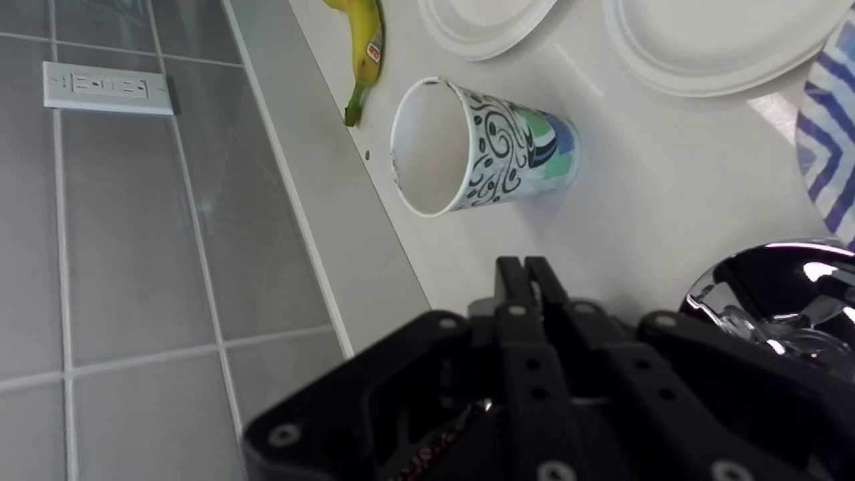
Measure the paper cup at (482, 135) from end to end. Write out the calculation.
Real span: about 12.2 cm
Edges: (391, 155), (563, 119)
Apparent span = sqrt((563 - 391)^2 + (155 - 119)^2) = 176 px
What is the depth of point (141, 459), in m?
0.34
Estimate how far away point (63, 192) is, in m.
0.44
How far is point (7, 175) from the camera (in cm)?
42.4
